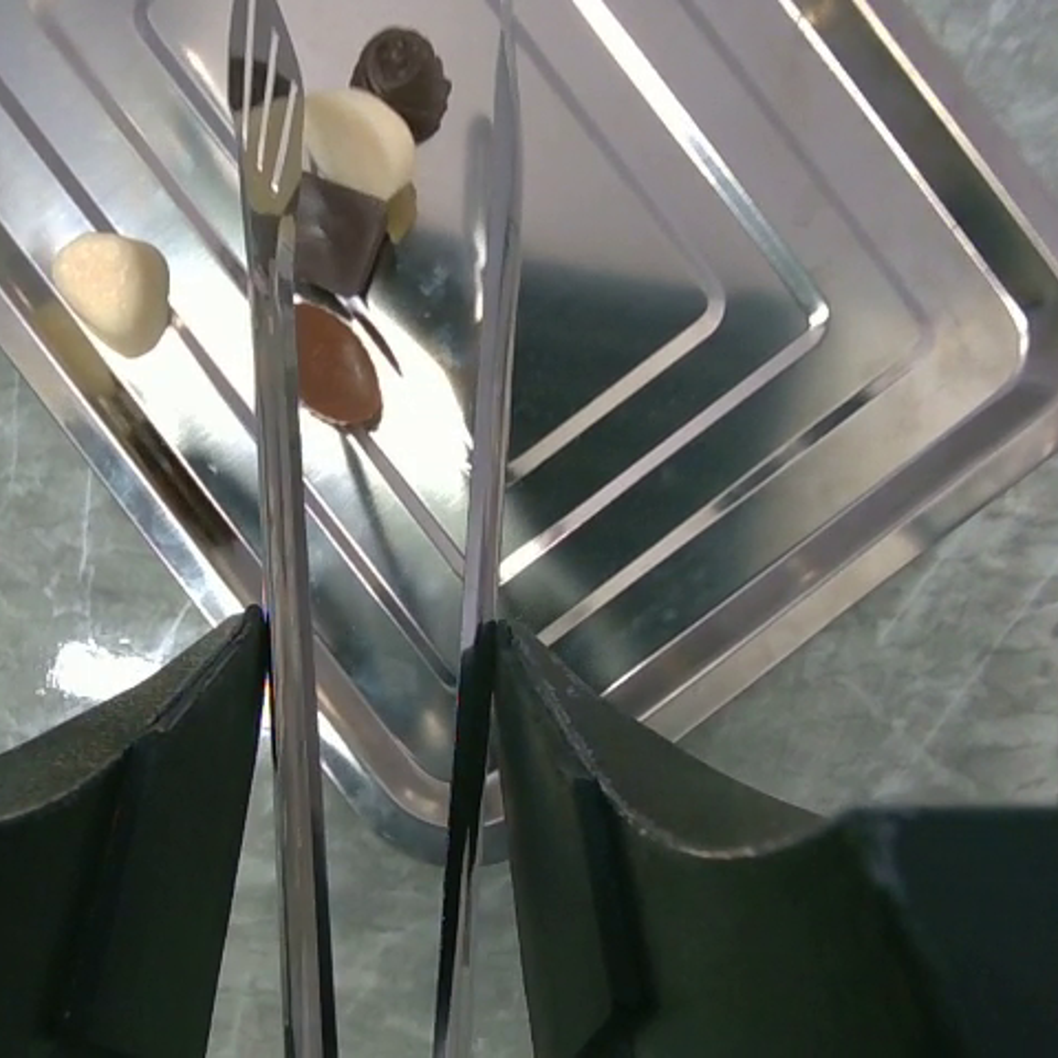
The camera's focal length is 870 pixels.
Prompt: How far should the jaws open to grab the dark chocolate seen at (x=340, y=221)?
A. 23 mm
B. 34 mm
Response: A

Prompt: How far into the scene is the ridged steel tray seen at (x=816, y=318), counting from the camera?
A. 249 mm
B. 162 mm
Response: A

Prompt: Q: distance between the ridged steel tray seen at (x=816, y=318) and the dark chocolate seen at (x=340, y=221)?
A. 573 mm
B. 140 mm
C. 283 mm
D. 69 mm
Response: B

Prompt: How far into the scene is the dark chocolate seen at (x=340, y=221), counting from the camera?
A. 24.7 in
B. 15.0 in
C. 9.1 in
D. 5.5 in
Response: C

